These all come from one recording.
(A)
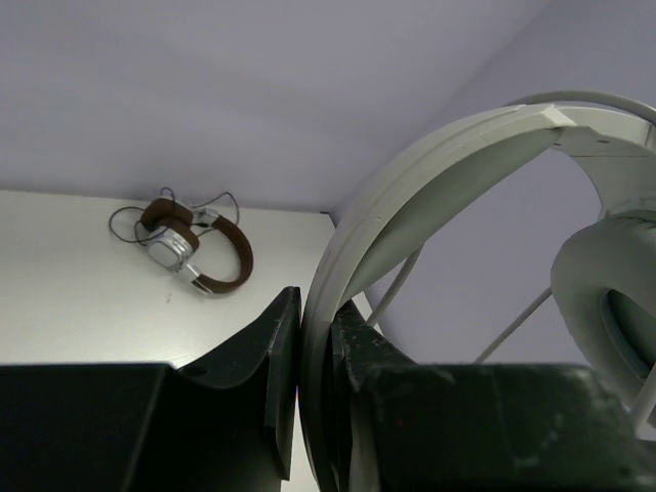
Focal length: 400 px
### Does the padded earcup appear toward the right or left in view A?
left

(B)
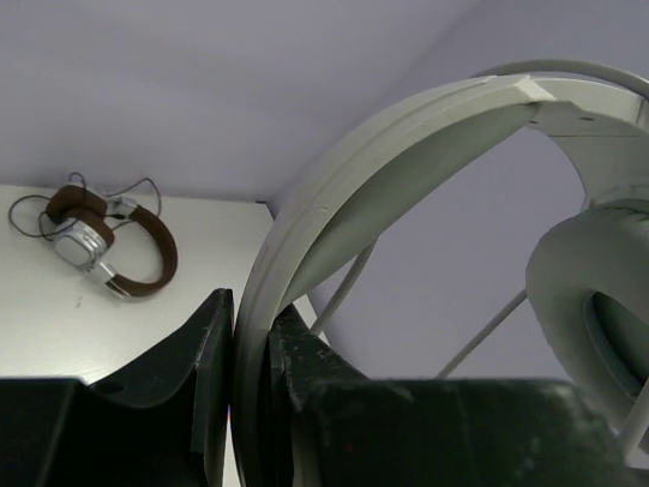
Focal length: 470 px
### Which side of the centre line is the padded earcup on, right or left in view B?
left

